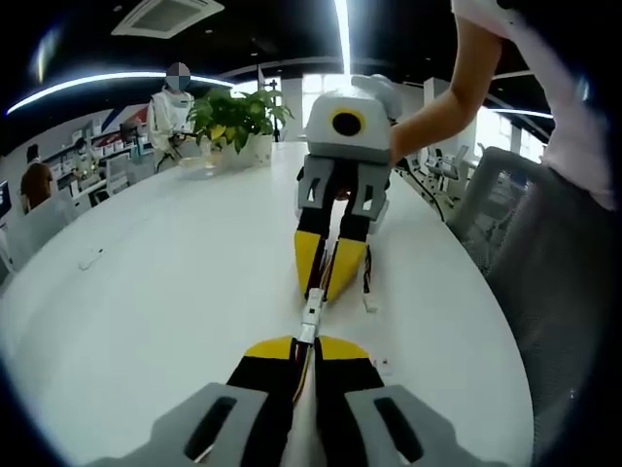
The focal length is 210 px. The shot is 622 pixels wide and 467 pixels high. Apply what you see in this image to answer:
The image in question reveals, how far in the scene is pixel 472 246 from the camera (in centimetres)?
23.7

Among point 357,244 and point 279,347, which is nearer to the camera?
point 279,347

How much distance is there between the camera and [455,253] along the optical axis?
0.229m

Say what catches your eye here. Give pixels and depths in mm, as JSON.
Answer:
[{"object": "small white JST connector", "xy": [309, 316], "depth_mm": 136}, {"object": "white tabletop", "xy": [146, 292], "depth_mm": 168}]

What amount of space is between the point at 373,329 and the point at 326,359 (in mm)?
79

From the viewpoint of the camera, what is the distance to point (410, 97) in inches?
150.04

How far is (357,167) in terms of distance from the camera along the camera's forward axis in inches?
7.36

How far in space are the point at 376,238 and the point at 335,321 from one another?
0.144 metres

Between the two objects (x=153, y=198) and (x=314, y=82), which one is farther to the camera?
(x=314, y=82)

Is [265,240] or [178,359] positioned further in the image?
[265,240]

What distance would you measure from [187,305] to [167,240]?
0.156 meters

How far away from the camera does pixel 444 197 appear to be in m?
2.714

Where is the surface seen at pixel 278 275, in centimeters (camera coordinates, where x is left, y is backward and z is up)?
(3.1, -20.2, -3.5)

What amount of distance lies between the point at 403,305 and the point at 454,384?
0.089m

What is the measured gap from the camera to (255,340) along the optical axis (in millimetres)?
138

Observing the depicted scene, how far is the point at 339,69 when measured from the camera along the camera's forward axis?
147.33 inches

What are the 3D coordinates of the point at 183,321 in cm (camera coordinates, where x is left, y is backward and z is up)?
(11.1, -14.5, -7.1)

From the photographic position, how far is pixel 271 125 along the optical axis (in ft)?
2.101
